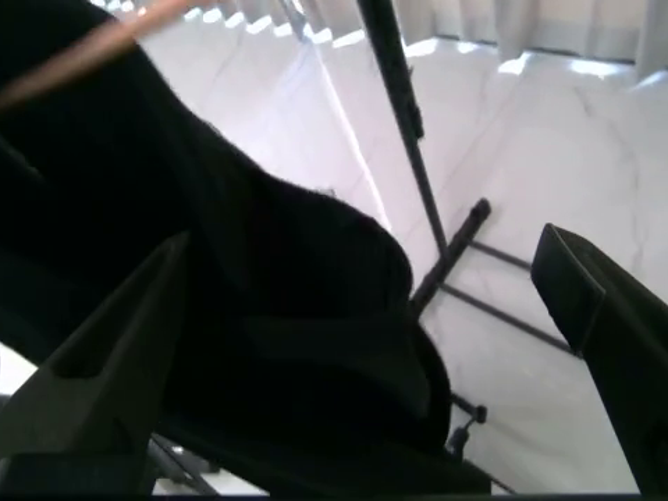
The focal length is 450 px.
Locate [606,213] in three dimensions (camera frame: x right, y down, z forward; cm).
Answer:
(66.9, -9.1, 110.0)

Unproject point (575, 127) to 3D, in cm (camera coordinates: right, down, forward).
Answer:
(67.3, -34.3, 124.6)

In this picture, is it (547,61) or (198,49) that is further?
(198,49)

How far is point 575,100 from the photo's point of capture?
1.28m

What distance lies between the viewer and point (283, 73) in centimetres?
186.6

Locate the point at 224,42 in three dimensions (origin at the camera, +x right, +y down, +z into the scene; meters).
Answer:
(-0.525, -1.001, 2.155)

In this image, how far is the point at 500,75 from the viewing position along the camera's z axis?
143.0cm

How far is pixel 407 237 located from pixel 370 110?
0.55 metres

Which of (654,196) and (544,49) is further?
(544,49)

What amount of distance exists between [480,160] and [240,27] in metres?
1.47

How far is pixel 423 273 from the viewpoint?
1.20m

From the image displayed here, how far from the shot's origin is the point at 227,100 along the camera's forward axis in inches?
75.74

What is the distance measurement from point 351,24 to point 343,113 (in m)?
0.36

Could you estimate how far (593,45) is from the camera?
129.0 cm

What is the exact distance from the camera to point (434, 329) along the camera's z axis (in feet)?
3.65

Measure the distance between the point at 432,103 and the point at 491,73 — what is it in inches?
8.25

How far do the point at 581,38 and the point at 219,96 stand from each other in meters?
1.39

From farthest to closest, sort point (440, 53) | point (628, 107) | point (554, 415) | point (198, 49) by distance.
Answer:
point (198, 49) → point (440, 53) → point (628, 107) → point (554, 415)

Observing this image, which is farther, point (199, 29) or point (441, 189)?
point (199, 29)

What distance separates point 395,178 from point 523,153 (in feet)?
1.21

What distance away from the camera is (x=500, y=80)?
1.42 metres

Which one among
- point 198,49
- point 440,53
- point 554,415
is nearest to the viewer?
point 554,415

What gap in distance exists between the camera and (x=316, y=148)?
1.58 meters
